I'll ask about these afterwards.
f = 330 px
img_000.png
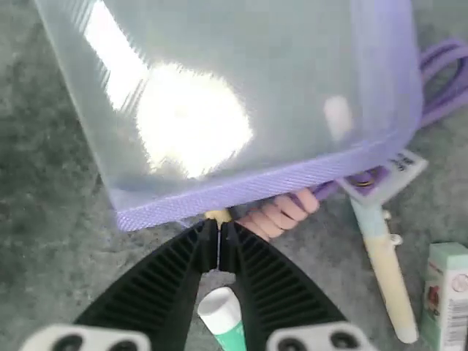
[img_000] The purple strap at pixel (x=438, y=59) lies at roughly 15.8 centimeters from the camera.
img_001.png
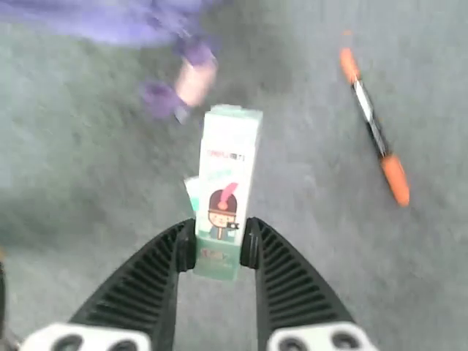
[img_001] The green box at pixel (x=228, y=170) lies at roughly 10.5 centimeters from the camera.
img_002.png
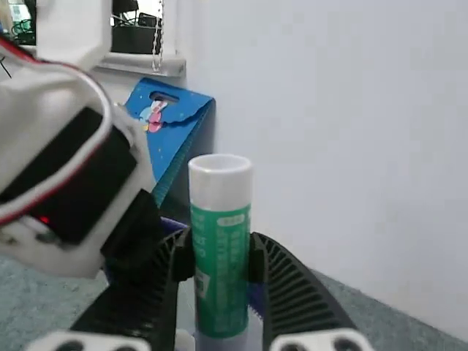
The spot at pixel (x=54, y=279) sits 42.1 centimeters from the camera.
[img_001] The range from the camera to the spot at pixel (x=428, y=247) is 30.7 centimeters.
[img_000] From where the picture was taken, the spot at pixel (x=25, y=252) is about 16.1 centimeters away.
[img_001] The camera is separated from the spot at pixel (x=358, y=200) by 30.3 centimeters.
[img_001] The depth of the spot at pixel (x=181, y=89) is 28.8 centimeters.
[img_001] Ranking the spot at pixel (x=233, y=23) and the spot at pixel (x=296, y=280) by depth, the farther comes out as the spot at pixel (x=233, y=23).
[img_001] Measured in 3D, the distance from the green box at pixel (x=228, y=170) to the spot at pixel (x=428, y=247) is 27.7 centimeters.
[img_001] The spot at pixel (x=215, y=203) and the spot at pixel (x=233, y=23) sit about 23.4 centimeters from each other.
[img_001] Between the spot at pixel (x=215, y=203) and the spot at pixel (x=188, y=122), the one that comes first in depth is the spot at pixel (x=215, y=203).
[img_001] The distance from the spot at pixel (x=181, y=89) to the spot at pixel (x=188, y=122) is 2.9 centimeters.
